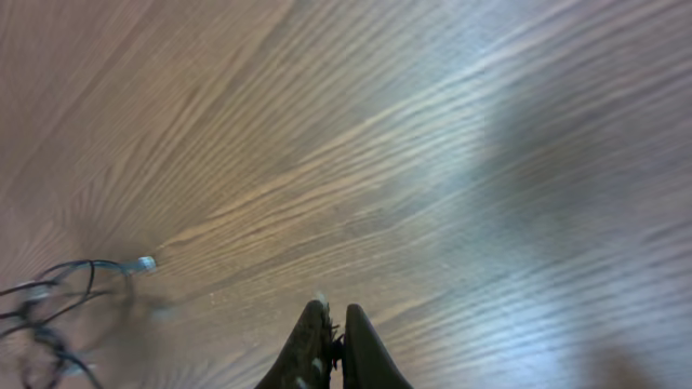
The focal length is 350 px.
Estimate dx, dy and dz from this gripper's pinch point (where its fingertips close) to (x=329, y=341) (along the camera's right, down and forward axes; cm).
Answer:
(-0.3, -0.4, -2.3)

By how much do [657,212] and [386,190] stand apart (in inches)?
7.42

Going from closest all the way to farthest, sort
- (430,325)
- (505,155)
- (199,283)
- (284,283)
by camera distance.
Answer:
1. (505,155)
2. (430,325)
3. (284,283)
4. (199,283)

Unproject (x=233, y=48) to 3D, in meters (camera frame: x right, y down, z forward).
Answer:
(-0.103, -0.136, 0.328)

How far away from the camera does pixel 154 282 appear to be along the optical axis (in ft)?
1.538

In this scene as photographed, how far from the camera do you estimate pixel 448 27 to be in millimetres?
253

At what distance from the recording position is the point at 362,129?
0.299 metres

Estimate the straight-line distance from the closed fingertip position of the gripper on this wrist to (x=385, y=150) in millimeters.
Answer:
216

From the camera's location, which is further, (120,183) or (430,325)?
(120,183)

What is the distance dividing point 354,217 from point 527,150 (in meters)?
0.152

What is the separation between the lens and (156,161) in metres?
0.407

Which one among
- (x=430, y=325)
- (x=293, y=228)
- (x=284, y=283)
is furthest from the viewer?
(x=284, y=283)

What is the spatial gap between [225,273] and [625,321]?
0.379 m

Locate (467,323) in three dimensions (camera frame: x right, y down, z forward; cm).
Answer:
(11.0, 11.5, 30.8)

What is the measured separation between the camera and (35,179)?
517 millimetres

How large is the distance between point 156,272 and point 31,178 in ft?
0.851

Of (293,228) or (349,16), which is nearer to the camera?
(349,16)

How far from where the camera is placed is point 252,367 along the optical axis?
0.436 metres

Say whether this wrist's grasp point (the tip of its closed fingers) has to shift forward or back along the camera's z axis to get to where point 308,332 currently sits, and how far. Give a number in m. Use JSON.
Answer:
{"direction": "back", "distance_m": 0.020}

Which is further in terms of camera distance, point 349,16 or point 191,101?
point 191,101

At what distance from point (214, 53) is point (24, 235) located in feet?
1.670

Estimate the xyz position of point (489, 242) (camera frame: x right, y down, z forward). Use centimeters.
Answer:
(11.8, 4.0, 28.2)

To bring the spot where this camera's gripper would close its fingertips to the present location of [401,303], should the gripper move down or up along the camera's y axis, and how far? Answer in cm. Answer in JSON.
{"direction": "down", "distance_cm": 6.9}

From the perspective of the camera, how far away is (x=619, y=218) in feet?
0.797

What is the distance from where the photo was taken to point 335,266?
13.63 inches

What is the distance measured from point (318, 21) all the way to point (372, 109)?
0.086 m

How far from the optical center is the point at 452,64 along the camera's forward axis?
259 millimetres
